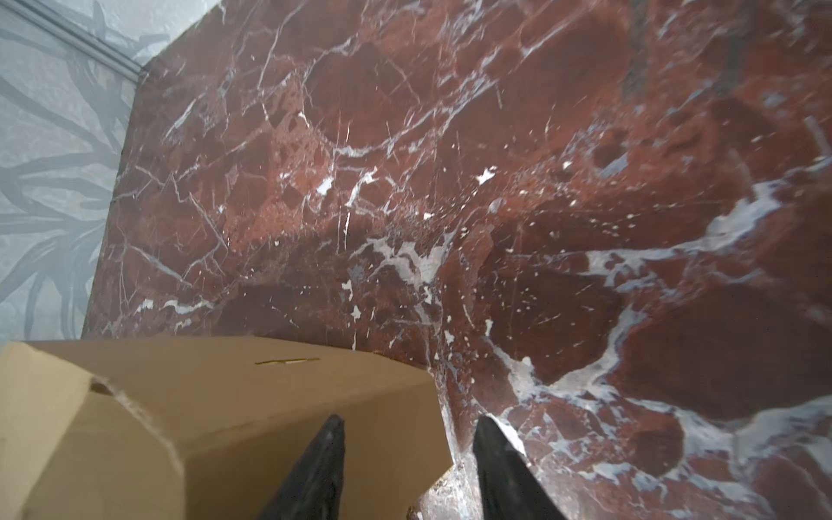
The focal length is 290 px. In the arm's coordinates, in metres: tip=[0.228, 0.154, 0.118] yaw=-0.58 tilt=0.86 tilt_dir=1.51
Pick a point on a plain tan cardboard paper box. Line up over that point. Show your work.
Plain tan cardboard paper box: pixel (166, 428)
Going straight down, the gripper lands at: (486, 385)
Gap right in the image ~ -0.047 m
Gap up in the image ~ 0.005 m, ignoring height (the point only appears below the landing spot because of the viewpoint)
Image right, in the arm's axes = (cos(yaw), sin(yaw)) = (cos(-0.58), sin(-0.58)) = (0.836, -0.548)
Image up, in the arm's axes = (-sin(yaw), cos(yaw)) = (0.548, 0.836)
Move = gap right * image right + gap up * image up = -0.047 * (0.836, -0.548) + 0.005 * (0.548, 0.836) = (-0.037, 0.030) m
New position = tip + move = (0.228, 0.154) + (-0.037, 0.030) = (0.191, 0.184) m
Distance to move = sqrt((-0.037)**2 + 0.030**2) = 0.048 m
Lined up before the move (within 0.02 m)? 0.048 >= 0.02, so no
